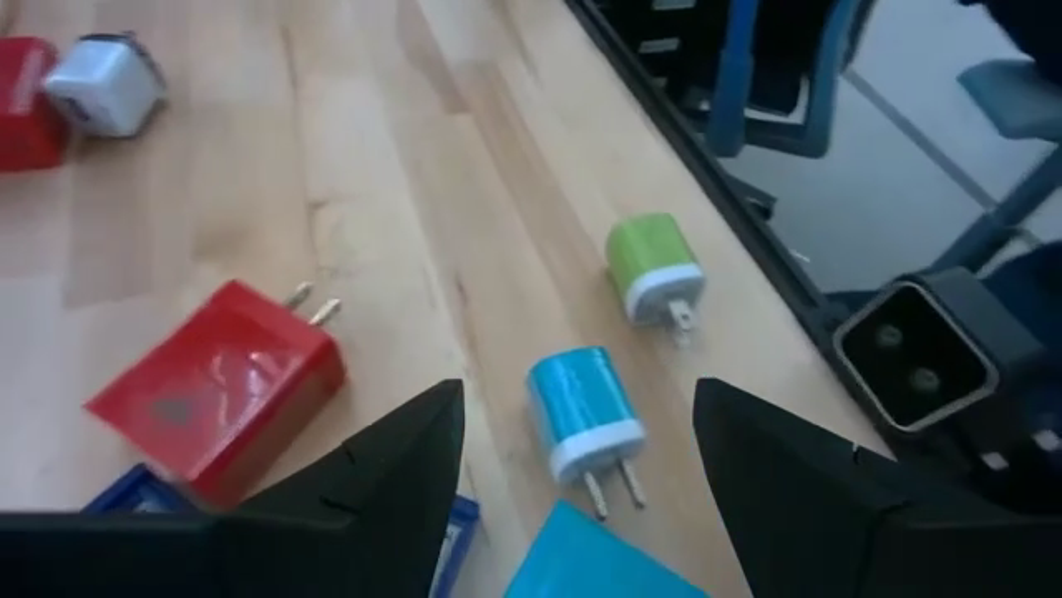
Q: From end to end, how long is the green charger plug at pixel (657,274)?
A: 53mm
